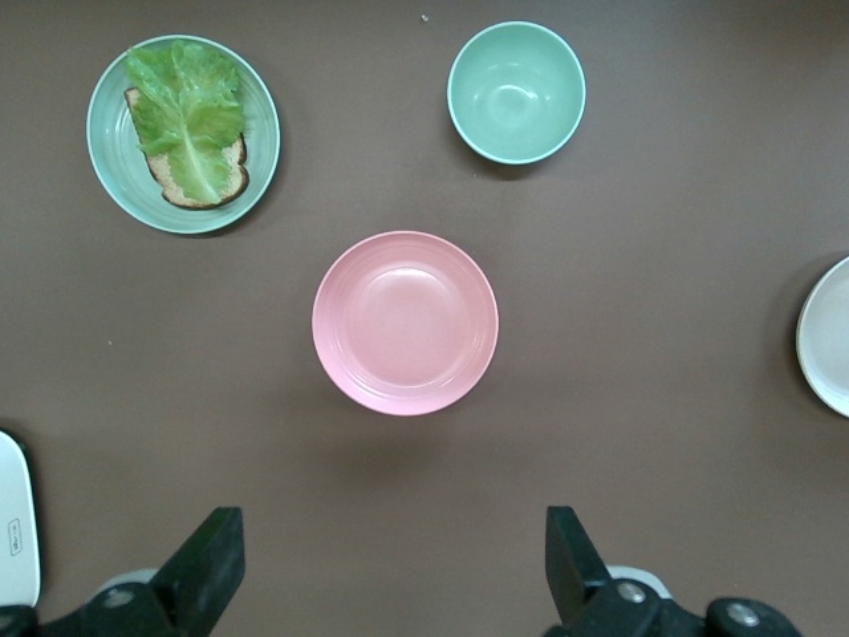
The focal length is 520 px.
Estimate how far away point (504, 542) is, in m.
0.598
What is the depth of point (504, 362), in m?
0.580
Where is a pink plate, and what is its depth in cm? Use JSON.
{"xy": [403, 324], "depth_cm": 57.3}
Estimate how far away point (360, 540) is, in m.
0.598
